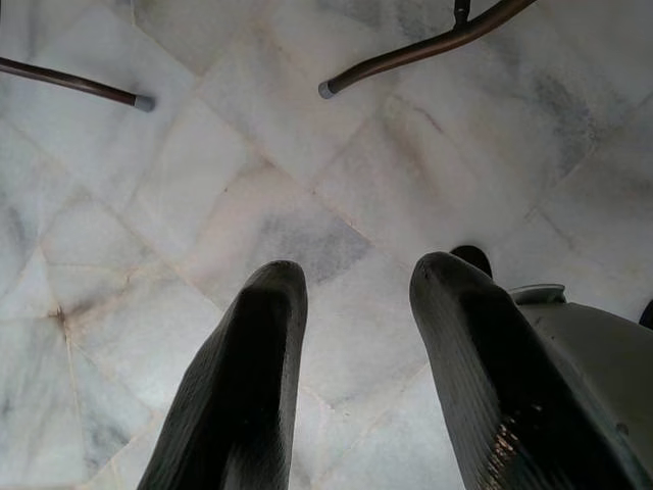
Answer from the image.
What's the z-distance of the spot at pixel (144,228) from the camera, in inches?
Depth: 29.9 inches.

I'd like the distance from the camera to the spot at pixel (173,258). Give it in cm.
Approximately 74.5 centimeters.

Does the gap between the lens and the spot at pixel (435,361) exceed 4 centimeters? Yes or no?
Yes

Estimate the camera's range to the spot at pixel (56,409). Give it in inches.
Around 31.6 inches.

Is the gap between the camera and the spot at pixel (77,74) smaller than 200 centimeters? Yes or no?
Yes

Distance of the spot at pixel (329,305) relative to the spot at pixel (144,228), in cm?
That's roughly 37.2 centimeters.

